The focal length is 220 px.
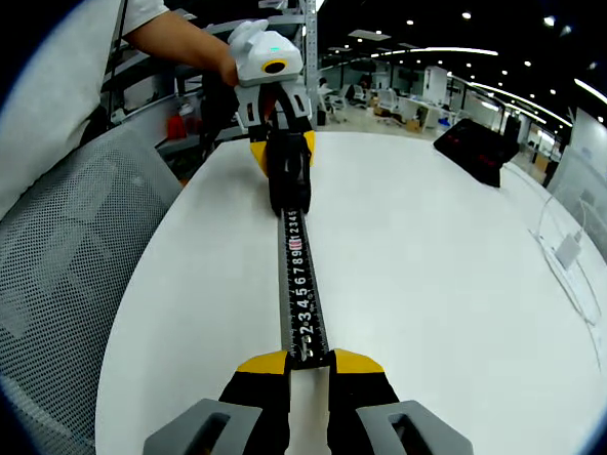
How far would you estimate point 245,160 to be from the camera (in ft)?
1.27

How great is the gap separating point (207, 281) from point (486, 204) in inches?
16.24

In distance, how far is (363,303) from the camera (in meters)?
0.15

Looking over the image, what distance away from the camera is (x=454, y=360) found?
0.11m

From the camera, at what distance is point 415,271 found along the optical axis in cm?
17.5

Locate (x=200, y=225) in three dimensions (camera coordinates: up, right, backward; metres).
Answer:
(0.003, -0.119, -0.232)

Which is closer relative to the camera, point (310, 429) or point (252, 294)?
point (310, 429)

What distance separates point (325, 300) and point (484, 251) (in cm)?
20.0

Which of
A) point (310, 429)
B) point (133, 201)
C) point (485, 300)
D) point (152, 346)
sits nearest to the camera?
point (310, 429)

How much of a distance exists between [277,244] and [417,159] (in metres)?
0.36

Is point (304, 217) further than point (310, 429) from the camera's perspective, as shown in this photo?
Yes

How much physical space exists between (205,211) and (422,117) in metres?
4.12

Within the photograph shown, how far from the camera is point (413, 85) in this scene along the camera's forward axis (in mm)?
4158

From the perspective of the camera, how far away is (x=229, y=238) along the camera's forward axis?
214mm

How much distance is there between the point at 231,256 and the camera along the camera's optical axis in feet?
0.64

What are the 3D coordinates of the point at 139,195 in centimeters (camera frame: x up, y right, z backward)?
(5.2, -24.0, -25.2)

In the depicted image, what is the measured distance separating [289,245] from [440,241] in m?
0.16

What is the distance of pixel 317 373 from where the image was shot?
0.360 ft

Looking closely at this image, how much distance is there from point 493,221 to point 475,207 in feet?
0.13

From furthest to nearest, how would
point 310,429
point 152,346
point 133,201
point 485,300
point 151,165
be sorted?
point 151,165
point 133,201
point 485,300
point 152,346
point 310,429

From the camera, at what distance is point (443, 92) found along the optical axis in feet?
12.15

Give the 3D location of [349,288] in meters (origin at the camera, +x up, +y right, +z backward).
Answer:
(-0.048, 0.036, -0.165)
